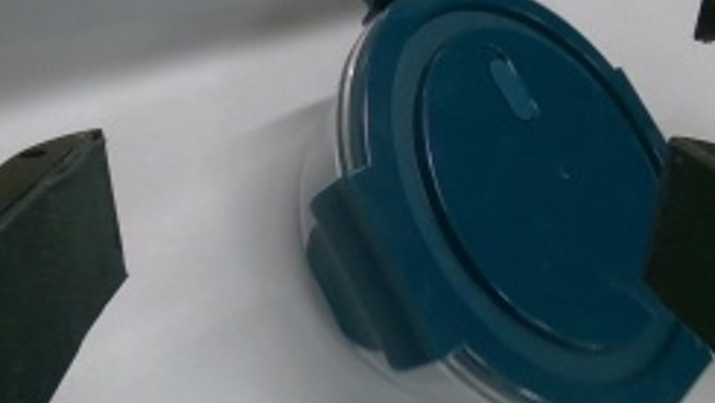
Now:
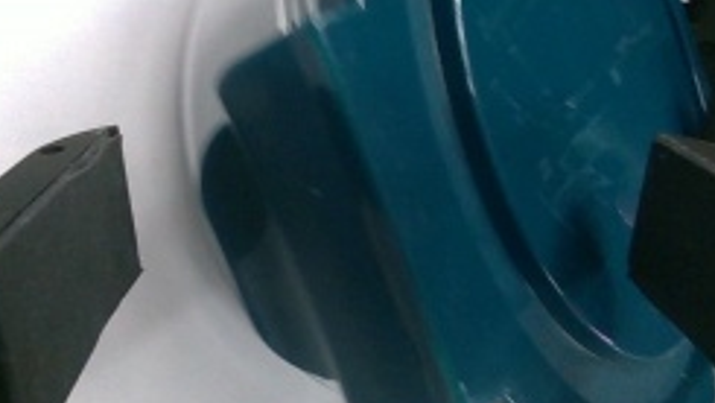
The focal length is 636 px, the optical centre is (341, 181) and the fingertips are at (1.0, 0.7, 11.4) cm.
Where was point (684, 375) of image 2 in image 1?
[643, 366]
